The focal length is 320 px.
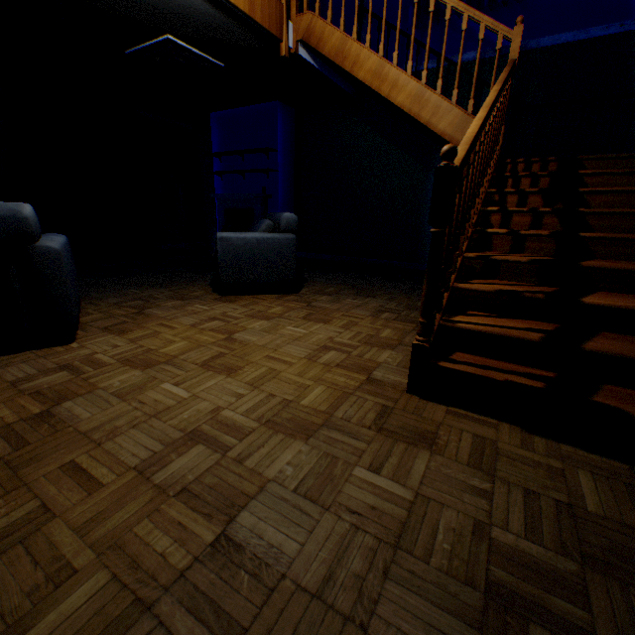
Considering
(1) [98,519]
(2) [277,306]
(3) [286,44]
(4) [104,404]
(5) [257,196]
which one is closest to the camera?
(1) [98,519]

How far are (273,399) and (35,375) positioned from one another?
1501 mm

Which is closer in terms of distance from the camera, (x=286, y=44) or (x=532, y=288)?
(x=532, y=288)

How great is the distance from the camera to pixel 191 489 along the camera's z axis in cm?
118

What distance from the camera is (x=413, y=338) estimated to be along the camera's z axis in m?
2.73

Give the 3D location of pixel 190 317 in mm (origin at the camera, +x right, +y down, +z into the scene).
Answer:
(-1233, 5, 3096)

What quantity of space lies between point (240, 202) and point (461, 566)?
7.61m

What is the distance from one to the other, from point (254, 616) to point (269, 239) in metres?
3.48

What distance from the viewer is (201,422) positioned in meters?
1.56

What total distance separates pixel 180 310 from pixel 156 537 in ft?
8.61

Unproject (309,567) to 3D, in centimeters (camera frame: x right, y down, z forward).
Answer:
(-2, 73, 93)

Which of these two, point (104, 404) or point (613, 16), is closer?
point (104, 404)

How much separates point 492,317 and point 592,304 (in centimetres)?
53

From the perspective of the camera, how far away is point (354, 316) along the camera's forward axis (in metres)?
3.31

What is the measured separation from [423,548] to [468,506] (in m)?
0.27

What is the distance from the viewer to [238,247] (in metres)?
3.76

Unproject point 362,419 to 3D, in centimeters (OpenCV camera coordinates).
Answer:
(23, 52, 163)

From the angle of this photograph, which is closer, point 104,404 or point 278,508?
point 278,508

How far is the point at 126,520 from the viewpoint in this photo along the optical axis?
106 cm

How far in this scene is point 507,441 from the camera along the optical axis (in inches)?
58.9

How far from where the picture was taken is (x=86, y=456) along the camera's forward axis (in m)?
1.32

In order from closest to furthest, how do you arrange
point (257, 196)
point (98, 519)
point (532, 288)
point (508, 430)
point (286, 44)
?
point (98, 519) < point (508, 430) < point (532, 288) < point (286, 44) < point (257, 196)

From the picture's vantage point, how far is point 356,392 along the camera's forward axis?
6.14ft
